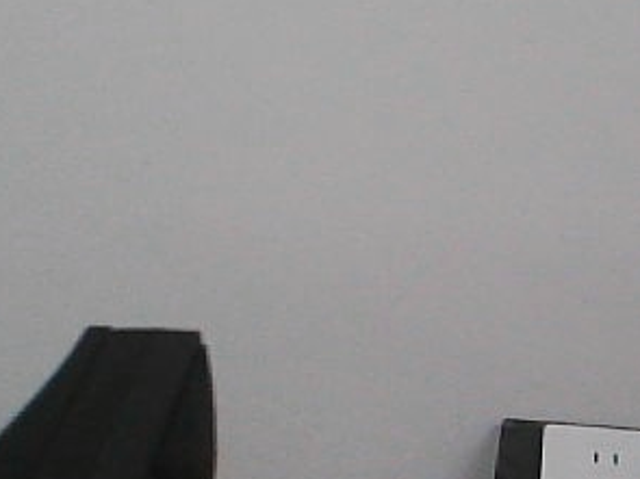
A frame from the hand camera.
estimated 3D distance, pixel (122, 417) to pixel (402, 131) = 655 mm.
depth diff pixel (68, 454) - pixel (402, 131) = -649 mm.
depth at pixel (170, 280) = 824 mm.
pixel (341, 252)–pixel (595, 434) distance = 219 mm.
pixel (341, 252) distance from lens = 784 mm.
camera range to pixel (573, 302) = 747 mm.
